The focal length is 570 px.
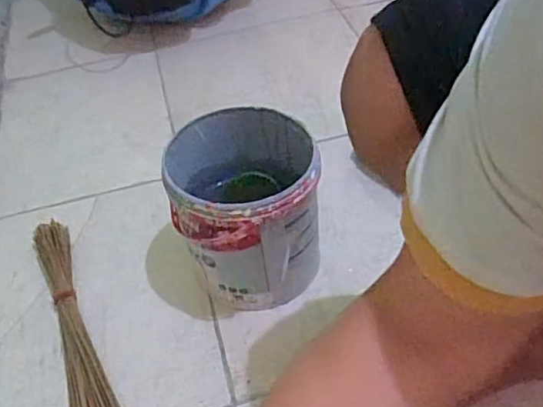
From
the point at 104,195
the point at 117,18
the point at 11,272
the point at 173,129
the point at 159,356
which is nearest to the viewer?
the point at 159,356

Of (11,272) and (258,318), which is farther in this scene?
(11,272)

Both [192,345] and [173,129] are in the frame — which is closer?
[192,345]

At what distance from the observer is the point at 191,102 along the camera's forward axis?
105.7 centimetres

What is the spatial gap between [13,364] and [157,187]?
334 millimetres

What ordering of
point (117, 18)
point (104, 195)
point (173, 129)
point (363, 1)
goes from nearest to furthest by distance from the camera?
point (104, 195)
point (173, 129)
point (117, 18)
point (363, 1)

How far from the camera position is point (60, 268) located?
2.527 ft

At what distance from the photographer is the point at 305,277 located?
70.5 cm

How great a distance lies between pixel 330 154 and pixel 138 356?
0.439 m

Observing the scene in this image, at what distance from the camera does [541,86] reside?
0.232m

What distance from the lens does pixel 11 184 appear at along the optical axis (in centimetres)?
90.6

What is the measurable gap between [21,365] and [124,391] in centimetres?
14.0

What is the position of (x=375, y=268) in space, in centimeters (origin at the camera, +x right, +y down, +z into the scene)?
(13.7, 8.6, 76.1)

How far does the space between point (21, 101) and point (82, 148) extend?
0.200 meters

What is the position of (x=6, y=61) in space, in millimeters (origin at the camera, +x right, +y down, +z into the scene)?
(-559, -299, 1178)

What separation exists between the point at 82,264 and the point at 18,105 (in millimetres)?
446

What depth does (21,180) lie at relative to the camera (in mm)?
917

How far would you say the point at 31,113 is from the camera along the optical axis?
1048mm

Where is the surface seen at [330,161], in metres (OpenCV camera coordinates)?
(0.092, -0.066, 0.904)

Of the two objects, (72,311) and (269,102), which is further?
(269,102)

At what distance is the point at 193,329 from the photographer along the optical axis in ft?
2.327

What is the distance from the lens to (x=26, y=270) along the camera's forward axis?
0.793 meters

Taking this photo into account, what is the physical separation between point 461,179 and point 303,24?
981 millimetres
